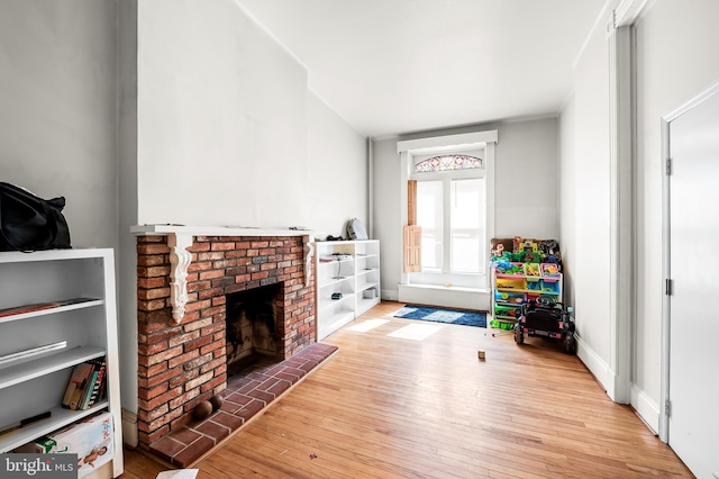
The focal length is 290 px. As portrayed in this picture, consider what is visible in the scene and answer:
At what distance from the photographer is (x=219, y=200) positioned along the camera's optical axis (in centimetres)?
230

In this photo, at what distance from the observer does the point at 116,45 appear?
1.88 metres

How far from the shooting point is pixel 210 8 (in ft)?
7.25

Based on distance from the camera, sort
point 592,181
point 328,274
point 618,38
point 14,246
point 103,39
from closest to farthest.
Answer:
point 14,246 → point 103,39 → point 618,38 → point 592,181 → point 328,274

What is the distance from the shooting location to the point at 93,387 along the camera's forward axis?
60.9 inches

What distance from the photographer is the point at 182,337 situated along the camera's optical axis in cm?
198

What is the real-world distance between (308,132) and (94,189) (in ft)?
8.67

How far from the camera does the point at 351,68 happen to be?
3.39 metres

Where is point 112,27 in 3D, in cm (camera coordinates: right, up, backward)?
(-157, 135, -187)

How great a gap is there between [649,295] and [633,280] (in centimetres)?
22

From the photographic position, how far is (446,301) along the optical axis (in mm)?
5211

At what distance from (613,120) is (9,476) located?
416 centimetres

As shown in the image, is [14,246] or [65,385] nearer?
[14,246]

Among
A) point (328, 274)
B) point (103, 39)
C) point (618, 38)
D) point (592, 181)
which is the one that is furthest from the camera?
point (328, 274)

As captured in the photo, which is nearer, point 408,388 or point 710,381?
point 710,381

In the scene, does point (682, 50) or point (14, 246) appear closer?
point (14, 246)

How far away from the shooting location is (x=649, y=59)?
2.06 meters

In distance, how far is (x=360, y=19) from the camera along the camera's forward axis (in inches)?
103

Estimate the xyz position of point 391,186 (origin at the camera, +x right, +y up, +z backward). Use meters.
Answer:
(0.62, 1.04, -5.72)

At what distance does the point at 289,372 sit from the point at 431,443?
1.38m

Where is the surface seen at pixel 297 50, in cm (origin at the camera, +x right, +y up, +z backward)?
(-65, 197, -305)

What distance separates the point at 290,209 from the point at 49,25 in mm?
1988

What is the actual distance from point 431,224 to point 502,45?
3.14 metres
